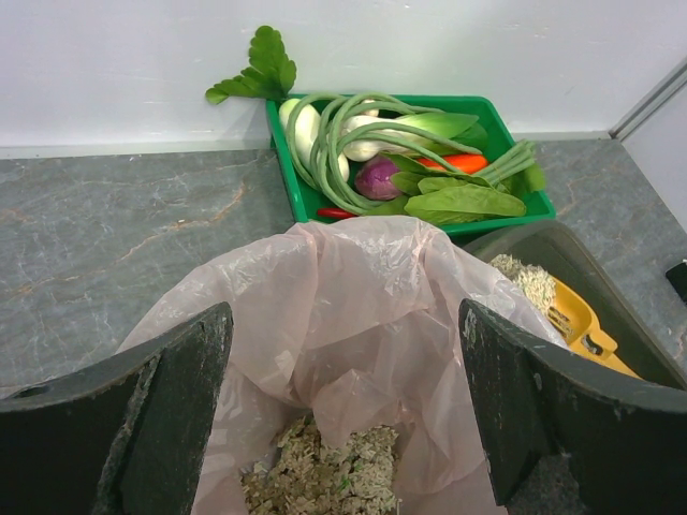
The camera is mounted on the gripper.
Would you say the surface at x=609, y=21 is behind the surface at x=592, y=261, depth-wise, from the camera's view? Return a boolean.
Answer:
true
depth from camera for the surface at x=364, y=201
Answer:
53.5 centimetres from the camera.
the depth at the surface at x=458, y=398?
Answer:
Around 26.6 centimetres.
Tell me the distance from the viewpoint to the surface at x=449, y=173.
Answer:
It's about 50.5 centimetres away.
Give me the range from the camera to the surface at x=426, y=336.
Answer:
About 26.3 centimetres.
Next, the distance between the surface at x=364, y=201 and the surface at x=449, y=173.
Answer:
It's about 10.9 centimetres.
